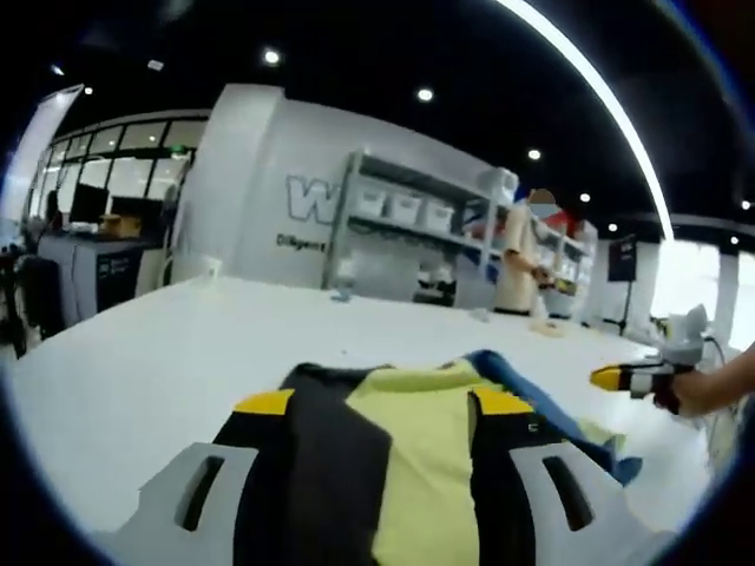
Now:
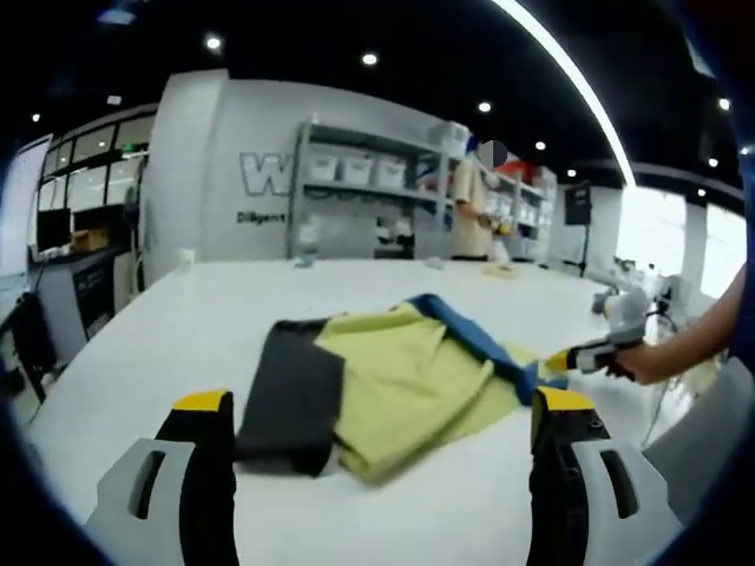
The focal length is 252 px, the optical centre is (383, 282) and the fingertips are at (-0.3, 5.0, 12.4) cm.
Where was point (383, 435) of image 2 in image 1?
[435, 549]
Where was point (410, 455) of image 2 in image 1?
out of view
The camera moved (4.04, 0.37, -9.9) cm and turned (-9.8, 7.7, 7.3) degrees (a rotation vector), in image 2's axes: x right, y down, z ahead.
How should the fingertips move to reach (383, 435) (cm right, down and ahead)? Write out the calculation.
Same point in image 1: (435, 549)
Lens distortion: too large to triangulate
Estimated depth ≈ 20.4 cm
Right of the camera ≈ 0.1 cm
Down from the camera ≈ 14.3 cm
From the fingertips = (right, down, depth) - fingertips = (0.1, 14.3, 20.4) - (-0.3, 5.0, 12.4) = (0.4, 9.3, 8.0) cm
Would the fingertips close on that exact spot? no
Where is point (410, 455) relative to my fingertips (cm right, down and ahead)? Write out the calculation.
Same point in image 1: out of view, so can't triangulate
Estimated depth ≈ 19.0 cm
Right of the camera ≈ 2.5 cm
Down from the camera ≈ 15.8 cm
From the fingertips = (right, down, depth) - fingertips = (2.5, 15.8, 19.0) - (-0.3, 5.0, 12.4) = (2.8, 10.8, 6.6) cm
Would the fingertips close on that exact spot? no
